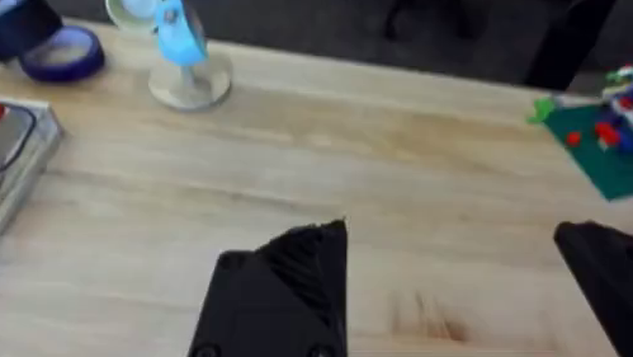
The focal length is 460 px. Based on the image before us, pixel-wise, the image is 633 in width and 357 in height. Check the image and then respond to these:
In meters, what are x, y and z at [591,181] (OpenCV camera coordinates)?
(0.347, 0.003, 0.560)

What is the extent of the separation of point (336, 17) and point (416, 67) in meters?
0.521

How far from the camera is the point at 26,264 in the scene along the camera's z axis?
451mm

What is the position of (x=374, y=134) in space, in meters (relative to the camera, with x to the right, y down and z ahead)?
(0.076, -0.057, 0.592)

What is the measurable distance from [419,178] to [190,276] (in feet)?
0.917

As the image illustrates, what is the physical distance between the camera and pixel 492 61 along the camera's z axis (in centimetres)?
219.3

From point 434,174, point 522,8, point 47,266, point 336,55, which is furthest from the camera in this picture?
point 522,8

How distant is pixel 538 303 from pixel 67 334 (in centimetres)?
44.3

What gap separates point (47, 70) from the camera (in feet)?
1.966

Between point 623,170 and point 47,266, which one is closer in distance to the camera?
point 47,266

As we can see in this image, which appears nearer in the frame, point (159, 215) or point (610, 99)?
point (159, 215)

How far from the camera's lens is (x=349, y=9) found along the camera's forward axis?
2.405m

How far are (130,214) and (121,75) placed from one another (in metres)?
0.231

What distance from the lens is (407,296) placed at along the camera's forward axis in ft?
1.471

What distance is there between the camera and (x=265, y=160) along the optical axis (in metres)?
0.552

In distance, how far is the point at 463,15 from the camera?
2.357m

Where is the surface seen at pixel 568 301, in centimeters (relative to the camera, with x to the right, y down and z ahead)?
(25.9, 12.6, 45.2)

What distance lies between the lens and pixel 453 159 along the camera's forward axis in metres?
0.572

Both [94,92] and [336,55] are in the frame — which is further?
[336,55]

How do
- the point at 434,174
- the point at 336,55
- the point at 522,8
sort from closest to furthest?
the point at 434,174
the point at 336,55
the point at 522,8

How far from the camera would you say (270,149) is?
56.5cm

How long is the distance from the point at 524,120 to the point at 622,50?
7.021 ft

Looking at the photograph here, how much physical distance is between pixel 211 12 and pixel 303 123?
6.282 ft
